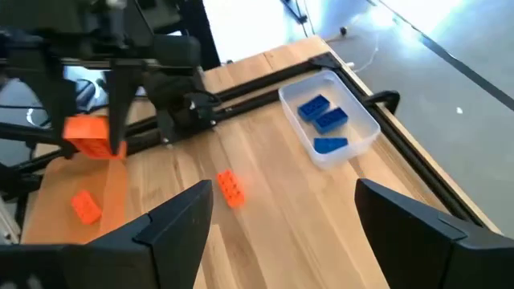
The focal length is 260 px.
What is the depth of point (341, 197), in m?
0.46
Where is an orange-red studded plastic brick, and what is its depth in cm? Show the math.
Position in the image: (227, 181)
Edge pixels: (222, 171), (239, 204)
Span in pixels = √((239 − 222)² + (204 − 171)²) = 37 px
Physical span ≈ 6.9 cm
Depth = focal length × physical span / span in pixels = 260 × 6.9 / 37 = 48.5 cm
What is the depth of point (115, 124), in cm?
23.0
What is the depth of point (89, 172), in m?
0.54
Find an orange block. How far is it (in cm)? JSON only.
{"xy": [88, 211], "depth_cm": 47.5}
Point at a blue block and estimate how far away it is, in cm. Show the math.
Position in the image: (311, 109)
Edge pixels: (300, 116), (327, 100)
Span in pixels = √((327 − 300)² + (116 − 100)²) = 31 px
Physical span ≈ 6.7 cm
Depth = focal length × physical span / span in pixels = 260 × 6.7 / 31 = 56.2 cm
